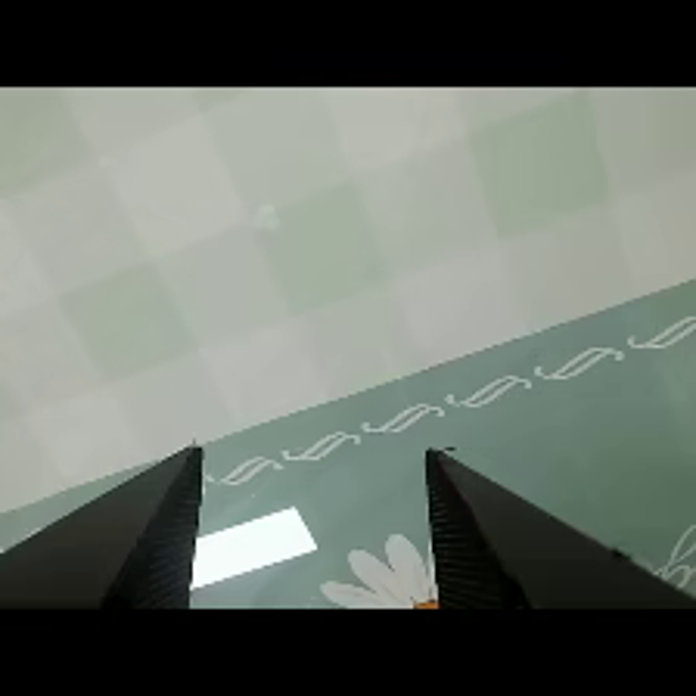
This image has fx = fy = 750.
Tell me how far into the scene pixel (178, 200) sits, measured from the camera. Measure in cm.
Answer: 26.2 cm.
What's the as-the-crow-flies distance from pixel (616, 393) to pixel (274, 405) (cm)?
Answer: It comes to 13.4 cm.
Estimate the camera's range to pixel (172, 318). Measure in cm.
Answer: 28.3 cm from the camera.
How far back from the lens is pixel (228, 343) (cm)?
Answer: I'd estimate 28.7 cm.
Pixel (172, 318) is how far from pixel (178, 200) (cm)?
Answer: About 4.6 cm, straight-line.
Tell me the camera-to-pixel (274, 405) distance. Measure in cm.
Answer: The camera is 29.9 cm from pixel (274, 405).
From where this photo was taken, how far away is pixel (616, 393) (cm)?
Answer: Depth: 29.1 cm.
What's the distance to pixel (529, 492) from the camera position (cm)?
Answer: Roughly 31.3 cm.
